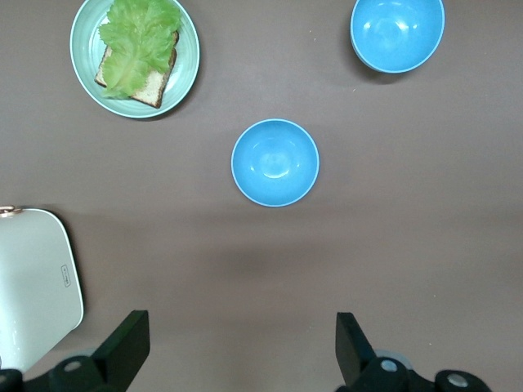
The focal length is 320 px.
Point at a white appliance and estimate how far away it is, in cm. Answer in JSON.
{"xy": [33, 286], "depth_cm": 45.6}
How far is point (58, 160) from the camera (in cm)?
54.0
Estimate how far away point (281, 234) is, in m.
0.558
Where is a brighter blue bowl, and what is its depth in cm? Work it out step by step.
Location: (398, 33)
Opposite edges: (350, 36), (442, 36)
Apparent size = 442 - 350 = 92 px
Real size ≈ 13.1 cm
Depth = focal length · real size / apparent size = 320 · 13.1 / 92 = 45.6 cm
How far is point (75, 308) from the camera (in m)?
0.551
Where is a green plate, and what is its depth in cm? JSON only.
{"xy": [82, 82], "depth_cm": 49.6}
